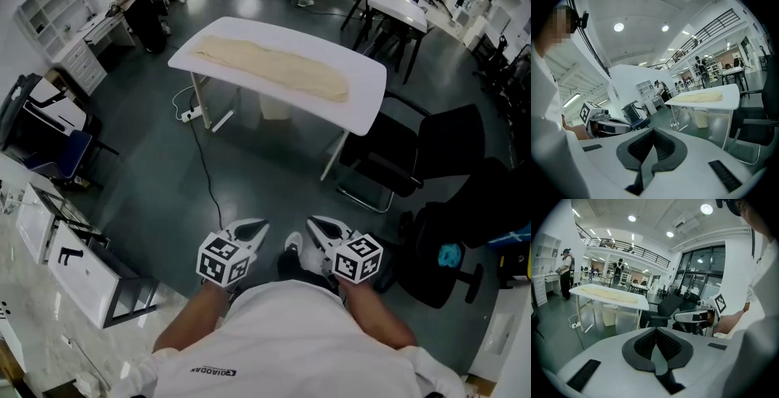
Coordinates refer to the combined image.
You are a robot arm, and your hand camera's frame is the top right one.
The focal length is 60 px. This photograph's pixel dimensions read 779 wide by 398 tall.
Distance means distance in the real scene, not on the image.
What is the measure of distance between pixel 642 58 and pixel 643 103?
7152 mm

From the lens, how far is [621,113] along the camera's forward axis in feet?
7.692

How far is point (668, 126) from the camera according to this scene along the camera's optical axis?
1.652 metres

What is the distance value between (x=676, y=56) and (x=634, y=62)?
18.240 feet

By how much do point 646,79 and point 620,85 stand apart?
1670mm

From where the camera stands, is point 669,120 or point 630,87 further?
point 630,87

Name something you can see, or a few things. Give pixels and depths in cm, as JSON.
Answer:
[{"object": "pants", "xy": [701, 96], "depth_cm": 63.6}]

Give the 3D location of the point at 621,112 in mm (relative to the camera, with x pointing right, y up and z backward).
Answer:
(-1416, -631, -2346)

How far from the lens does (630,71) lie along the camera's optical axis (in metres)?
3.442

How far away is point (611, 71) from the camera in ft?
10.124

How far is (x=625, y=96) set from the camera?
129.21 inches

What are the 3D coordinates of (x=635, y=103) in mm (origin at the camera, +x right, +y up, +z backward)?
(-734, -229, -2230)

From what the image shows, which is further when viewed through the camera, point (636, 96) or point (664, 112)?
point (636, 96)

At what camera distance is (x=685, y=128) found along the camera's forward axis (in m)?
1.212

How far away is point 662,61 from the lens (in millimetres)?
9153

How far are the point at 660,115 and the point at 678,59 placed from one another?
5.867 metres

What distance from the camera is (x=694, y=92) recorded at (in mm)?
984

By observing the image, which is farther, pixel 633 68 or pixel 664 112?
pixel 633 68
